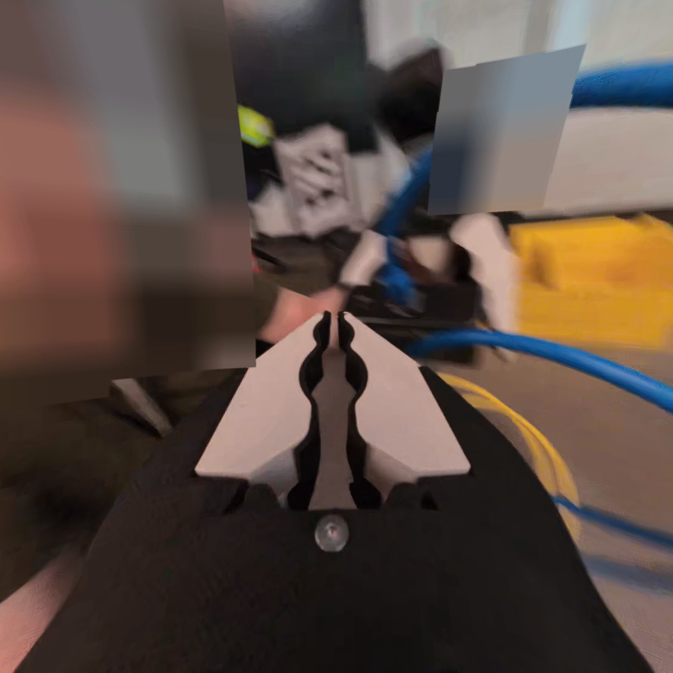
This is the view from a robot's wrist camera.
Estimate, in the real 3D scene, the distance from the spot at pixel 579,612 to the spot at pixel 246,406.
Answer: Approx. 7.8 cm.
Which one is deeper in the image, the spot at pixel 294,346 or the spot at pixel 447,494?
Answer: The spot at pixel 294,346.
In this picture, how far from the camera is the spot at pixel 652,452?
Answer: Approx. 29.0 cm.
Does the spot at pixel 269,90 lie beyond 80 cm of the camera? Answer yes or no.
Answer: Yes.
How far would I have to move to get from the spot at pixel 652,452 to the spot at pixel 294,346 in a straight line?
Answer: Approx. 40.3 cm.
